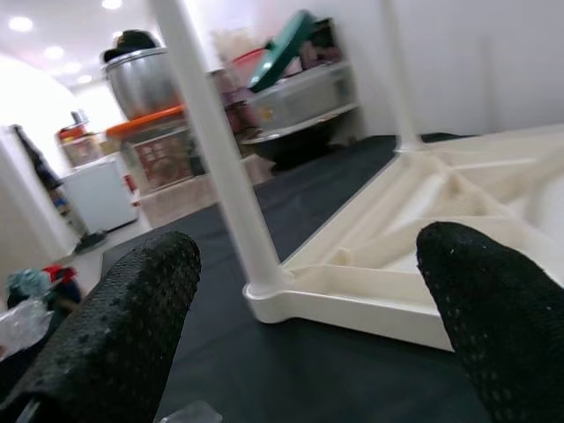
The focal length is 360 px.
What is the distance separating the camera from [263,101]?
3.802ft

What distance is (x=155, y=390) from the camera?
72mm

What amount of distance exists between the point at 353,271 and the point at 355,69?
0.875m

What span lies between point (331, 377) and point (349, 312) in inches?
2.18

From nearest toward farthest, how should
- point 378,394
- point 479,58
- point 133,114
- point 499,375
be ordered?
point 499,375 → point 378,394 → point 479,58 → point 133,114

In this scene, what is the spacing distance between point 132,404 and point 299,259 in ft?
1.131

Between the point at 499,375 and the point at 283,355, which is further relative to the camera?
the point at 283,355

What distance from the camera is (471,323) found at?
77mm

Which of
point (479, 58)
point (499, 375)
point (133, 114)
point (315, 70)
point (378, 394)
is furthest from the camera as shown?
point (133, 114)

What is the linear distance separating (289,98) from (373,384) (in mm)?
895

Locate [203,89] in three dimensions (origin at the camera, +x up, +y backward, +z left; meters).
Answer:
(0.097, -0.289, 0.068)

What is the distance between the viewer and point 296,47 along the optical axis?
1035 millimetres

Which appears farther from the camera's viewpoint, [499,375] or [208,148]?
[208,148]

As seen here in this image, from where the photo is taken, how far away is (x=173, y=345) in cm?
8.1

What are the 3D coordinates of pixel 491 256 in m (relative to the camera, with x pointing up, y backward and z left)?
(-0.010, -0.076, -0.043)

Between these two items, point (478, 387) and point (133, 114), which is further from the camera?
point (133, 114)

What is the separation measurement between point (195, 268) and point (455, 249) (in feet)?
0.219

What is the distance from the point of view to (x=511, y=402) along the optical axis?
0.066m

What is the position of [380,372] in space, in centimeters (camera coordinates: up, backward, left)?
(-12.5, -27.7, -7.1)

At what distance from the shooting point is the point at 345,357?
0.303 metres

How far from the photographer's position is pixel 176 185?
137.6 centimetres

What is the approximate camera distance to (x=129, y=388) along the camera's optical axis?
0.063 meters

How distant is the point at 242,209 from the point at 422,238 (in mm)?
237
